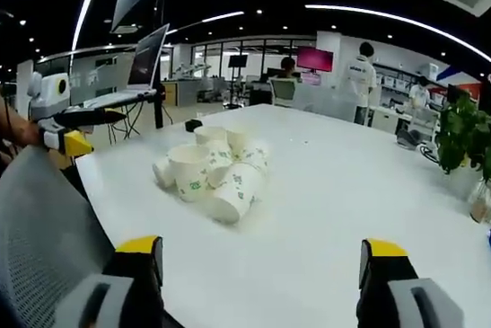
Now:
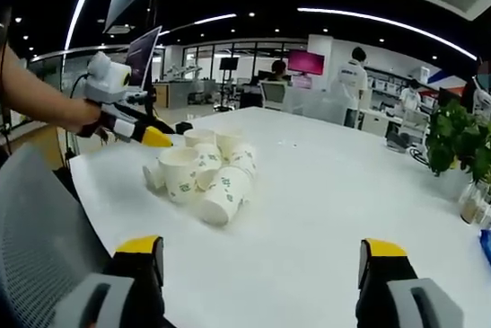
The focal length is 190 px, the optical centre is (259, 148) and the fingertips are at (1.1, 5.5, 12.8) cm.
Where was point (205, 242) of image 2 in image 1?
[213, 240]
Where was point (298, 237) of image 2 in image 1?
[309, 235]
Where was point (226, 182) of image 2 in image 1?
[238, 180]
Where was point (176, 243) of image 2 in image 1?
[185, 241]
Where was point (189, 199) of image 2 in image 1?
[200, 196]
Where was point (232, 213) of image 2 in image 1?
[243, 211]
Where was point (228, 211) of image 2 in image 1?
[239, 209]
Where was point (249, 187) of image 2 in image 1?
[261, 184]
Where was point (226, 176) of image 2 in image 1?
[238, 173]
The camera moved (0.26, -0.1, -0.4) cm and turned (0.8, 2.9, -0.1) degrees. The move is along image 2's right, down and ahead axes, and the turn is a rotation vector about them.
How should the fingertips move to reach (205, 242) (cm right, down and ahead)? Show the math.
In image 1: (213, 240)
Lens distortion: too large to triangulate
Estimated depth ~ 23.7 cm
Right of the camera ~ -7.7 cm
Down from the camera ~ 13.2 cm
Offset = (right, down, depth) - fingertips = (-7.7, 13.2, 23.7) - (1.1, 5.5, 12.8) = (-8.8, 7.7, 10.9) cm
Between the fingers? no
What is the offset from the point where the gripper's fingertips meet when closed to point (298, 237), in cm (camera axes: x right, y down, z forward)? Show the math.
In image 1: (309, 235)
Lens distortion: too large to triangulate
Estimated depth ~ 26.4 cm
Right of the camera ~ 5.9 cm
Down from the camera ~ 13.6 cm
Offset = (right, down, depth) - fingertips = (5.9, 13.6, 26.4) - (1.1, 5.5, 12.8) = (4.8, 8.1, 13.6) cm
Between the fingers? no
